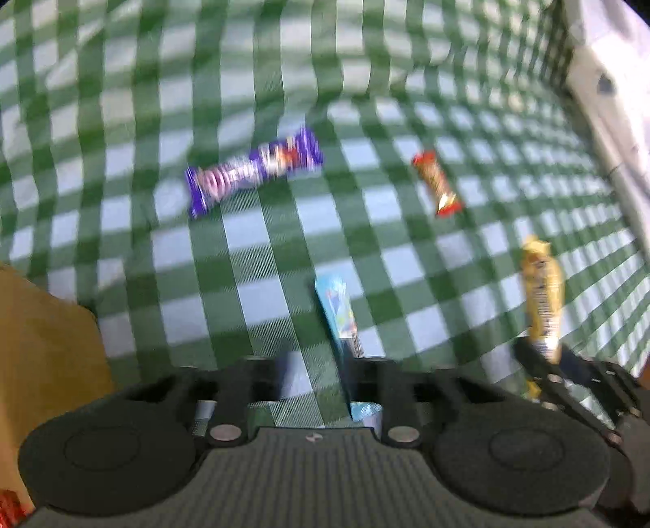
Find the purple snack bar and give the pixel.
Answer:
(254, 173)

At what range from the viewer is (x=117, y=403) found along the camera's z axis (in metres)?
0.060

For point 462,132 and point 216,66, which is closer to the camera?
point 216,66

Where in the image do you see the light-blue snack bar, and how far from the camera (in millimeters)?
[336,312], 211 millimeters

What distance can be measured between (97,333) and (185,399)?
16.7 centimetres

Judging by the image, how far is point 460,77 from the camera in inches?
12.92

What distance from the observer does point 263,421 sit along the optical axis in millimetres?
182

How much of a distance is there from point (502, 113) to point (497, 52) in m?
0.114

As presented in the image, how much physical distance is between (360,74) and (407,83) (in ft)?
0.261

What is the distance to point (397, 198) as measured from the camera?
25.6 centimetres

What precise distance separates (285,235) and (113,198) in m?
0.154

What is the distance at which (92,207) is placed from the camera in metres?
0.205

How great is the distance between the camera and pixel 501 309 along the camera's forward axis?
9.33 inches

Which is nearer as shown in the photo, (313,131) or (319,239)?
(319,239)

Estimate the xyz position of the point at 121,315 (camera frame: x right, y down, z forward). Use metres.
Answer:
(-0.143, 0.033, 0.187)

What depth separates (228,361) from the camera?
0.628 feet

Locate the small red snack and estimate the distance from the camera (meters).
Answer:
(436, 188), 0.265 meters

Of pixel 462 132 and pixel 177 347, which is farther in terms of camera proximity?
pixel 462 132

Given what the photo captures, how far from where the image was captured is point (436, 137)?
295 millimetres

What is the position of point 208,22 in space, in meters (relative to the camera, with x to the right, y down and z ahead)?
(-0.096, -0.222, 0.188)
